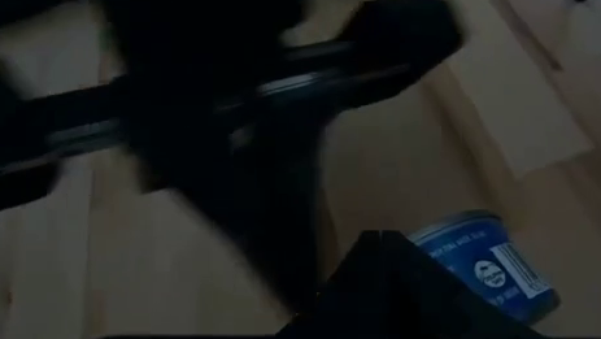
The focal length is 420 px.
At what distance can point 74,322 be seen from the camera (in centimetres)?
22.7

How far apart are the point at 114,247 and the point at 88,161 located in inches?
2.83

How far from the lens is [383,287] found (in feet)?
0.23

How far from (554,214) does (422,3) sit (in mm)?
113

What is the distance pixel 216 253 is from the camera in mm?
222

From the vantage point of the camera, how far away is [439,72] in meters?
0.24

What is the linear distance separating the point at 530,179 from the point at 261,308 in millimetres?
143

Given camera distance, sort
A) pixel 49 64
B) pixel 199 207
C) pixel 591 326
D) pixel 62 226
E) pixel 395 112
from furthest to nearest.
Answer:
pixel 49 64, pixel 62 226, pixel 395 112, pixel 591 326, pixel 199 207

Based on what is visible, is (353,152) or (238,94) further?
(353,152)

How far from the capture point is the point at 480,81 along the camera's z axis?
0.755ft

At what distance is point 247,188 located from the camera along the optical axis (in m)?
0.13

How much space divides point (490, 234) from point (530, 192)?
91mm

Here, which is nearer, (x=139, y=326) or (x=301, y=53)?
(x=301, y=53)

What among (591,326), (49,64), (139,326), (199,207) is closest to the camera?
(199,207)

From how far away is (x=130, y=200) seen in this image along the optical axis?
0.26 meters

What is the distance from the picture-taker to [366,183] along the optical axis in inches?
8.58

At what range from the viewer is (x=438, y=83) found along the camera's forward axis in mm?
237

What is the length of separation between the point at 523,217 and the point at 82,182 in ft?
0.84

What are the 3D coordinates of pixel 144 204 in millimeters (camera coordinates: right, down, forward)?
(-90, 20, 253)

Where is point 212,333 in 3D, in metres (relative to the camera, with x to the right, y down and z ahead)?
(-0.041, 0.077, 0.202)

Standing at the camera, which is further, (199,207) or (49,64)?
(49,64)

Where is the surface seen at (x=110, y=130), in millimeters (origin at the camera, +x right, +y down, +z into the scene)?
(-54, -11, 126)
